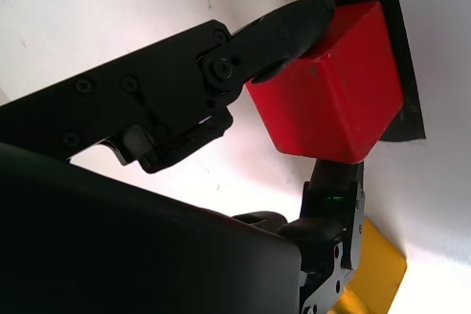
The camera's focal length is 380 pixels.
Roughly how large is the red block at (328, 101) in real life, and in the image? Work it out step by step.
True span ~ 6.2 cm
Edges: (276, 146), (391, 49)
Apparent span = sqrt((391 - 276)**2 + (146 - 49)**2) = 150 px
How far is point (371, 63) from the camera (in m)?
0.140
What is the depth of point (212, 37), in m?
0.095
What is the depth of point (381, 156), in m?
0.209
